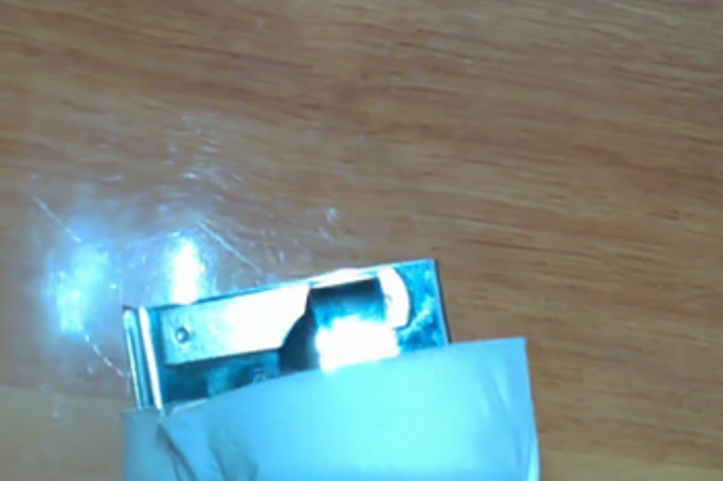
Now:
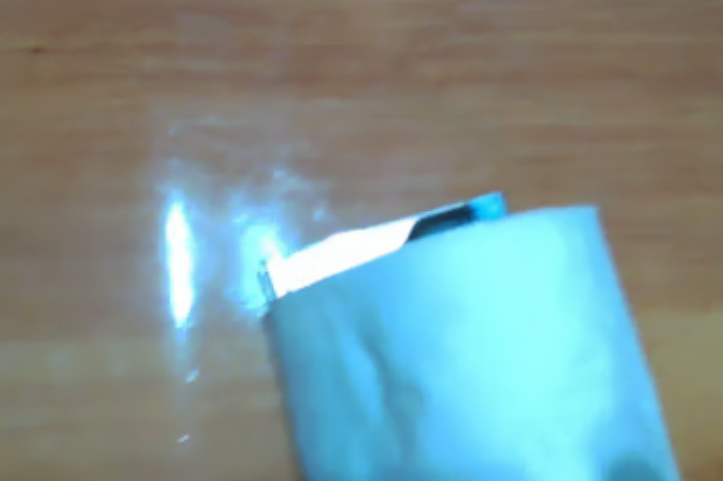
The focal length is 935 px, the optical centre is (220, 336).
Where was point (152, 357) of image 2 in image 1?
out of view
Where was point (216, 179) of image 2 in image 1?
[95, 194]
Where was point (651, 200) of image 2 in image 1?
[613, 313]
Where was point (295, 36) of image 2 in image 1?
[223, 38]
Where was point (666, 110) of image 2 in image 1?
[647, 210]
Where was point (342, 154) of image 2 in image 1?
[256, 192]
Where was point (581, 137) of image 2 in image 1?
[543, 224]
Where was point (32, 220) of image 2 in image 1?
out of view
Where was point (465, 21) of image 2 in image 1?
[429, 60]
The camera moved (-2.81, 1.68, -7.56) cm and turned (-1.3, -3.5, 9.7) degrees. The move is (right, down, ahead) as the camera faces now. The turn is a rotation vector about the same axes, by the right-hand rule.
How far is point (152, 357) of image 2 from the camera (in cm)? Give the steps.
Same point in image 1: out of view, so can't triangulate
Estimated depth: about 38.0 cm
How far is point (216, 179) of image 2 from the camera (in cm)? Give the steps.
Same point in image 1: (95, 194)
Lens distortion: small
Without the rotation = (95, 194) rotated by (1.3, 3.5, -9.7) degrees = (128, 192)
Parallax in x = 128 - 216 = -88 px
Pixels from centre = 128 - 220 = -92 px
Depth = (focal length * move right - pixels from centre * move ahead) / parallax = (935 * (-2.81) - (-92) * (-7.56)) / (-88) = (-2627.35 - 695.52) / (-88) = -3322.87 / (-88) = 37.8 cm
